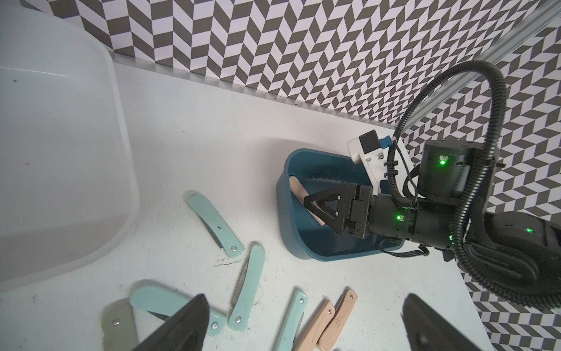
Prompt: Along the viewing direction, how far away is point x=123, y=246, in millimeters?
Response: 210 mm

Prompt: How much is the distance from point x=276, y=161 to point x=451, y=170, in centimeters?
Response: 25.6 cm

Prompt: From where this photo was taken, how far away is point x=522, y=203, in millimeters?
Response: 503 mm

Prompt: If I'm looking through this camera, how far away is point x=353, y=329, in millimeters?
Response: 314 mm

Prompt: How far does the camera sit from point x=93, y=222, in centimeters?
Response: 20.4 cm

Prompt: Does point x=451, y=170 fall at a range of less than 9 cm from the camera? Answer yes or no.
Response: no

